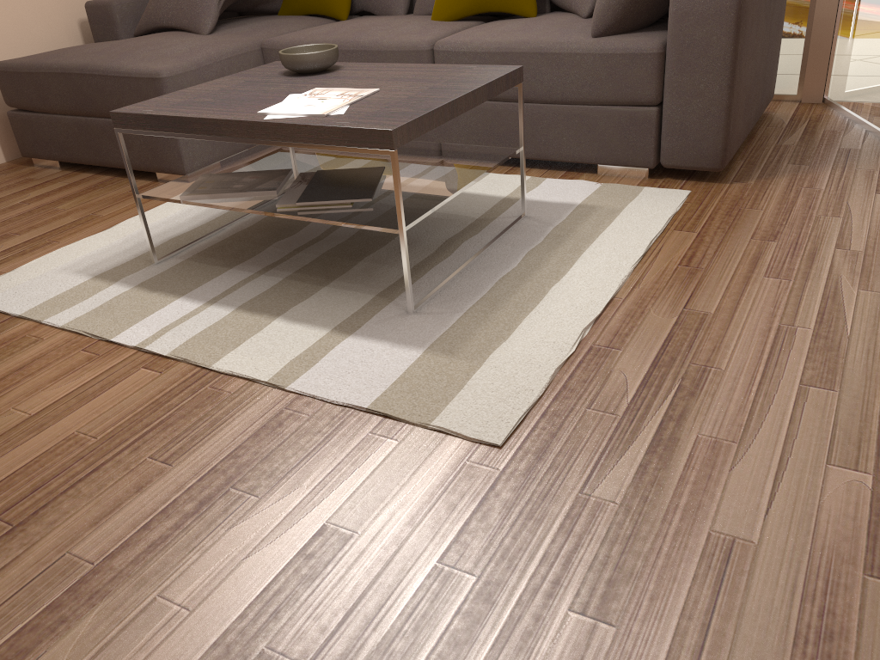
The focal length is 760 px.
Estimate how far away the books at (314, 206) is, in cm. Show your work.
Opposite edges: (276, 207), (353, 206)
True size ≈ 25.6 cm
Size in pixels = √((353 - 276)² + (207 - 206)²) = 77 px
Depth = focal length × true size / size in pixels = 760 × 25.6 / 77 = 252.7 cm
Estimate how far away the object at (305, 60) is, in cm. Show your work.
Opposite edges: (280, 59), (338, 54)
True size ≈ 22.0 cm
Size in pixels = √((338 - 280)² + (59 - 54)²) = 58 px
Depth = focal length × true size / size in pixels = 760 × 22.0 / 58 = 288.3 cm
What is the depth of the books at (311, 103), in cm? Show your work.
Opposite edges: (258, 112), (378, 89)
True size ≈ 38.0 cm
Size in pixels = √((378 - 258)² + (112 - 89)²) = 122 px
Depth = focal length × true size / size in pixels = 760 × 38.0 / 122 = 236.7 cm
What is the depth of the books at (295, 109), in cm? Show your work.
Opposite edges: (258, 112), (349, 106)
True size ≈ 28.3 cm
Size in pixels = √((349 - 258)² + (112 - 106)²) = 91 px
Depth = focal length × true size / size in pixels = 760 × 28.3 / 91 = 236.4 cm
